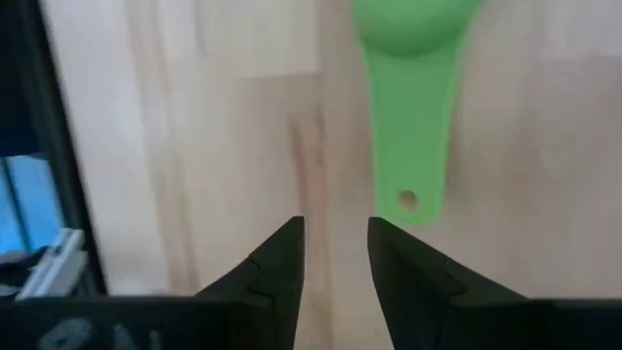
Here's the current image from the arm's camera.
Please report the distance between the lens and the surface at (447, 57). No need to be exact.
Its depth is about 0.12 m.
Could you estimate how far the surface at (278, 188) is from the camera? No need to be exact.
Maybe 0.18 m.
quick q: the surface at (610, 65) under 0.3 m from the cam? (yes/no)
yes
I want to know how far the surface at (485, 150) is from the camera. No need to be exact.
About 0.14 m.
